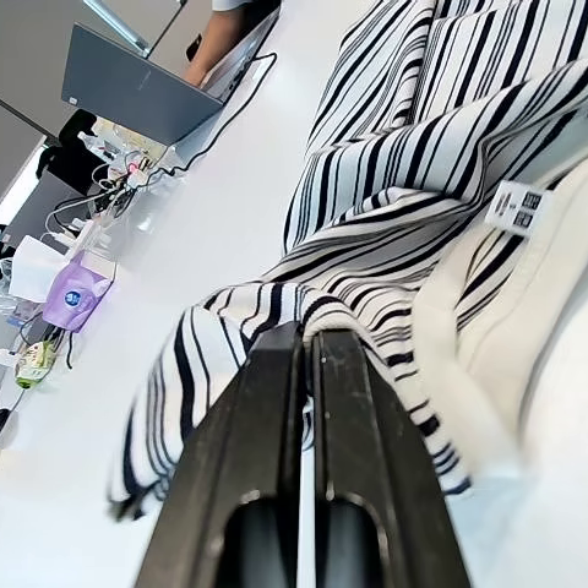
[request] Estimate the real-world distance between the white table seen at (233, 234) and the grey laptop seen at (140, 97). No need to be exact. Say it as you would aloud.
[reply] fifty-eight centimetres
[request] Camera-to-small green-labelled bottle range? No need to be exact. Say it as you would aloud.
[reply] sixty-eight centimetres
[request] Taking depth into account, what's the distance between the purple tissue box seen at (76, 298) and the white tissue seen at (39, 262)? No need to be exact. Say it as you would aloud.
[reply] ten centimetres
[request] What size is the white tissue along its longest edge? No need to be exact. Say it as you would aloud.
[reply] eleven centimetres
